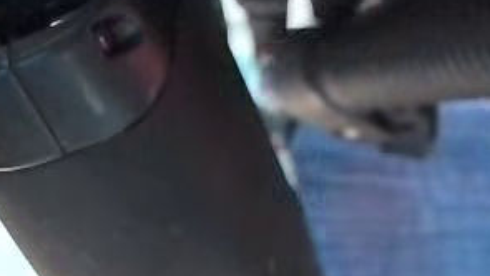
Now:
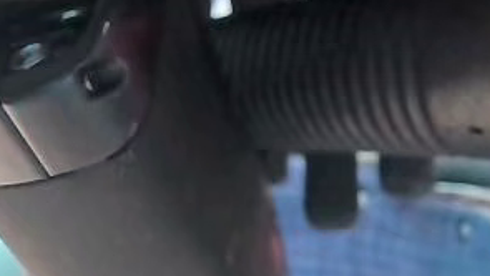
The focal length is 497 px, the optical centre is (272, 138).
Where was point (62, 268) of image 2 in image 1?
on the gripper
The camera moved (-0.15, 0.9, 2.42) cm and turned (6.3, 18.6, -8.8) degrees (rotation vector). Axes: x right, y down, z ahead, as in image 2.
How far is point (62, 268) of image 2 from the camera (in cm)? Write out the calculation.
Match in image 1: it moves with the camera, so can't triangulate
Depth ≈ 6.3 cm
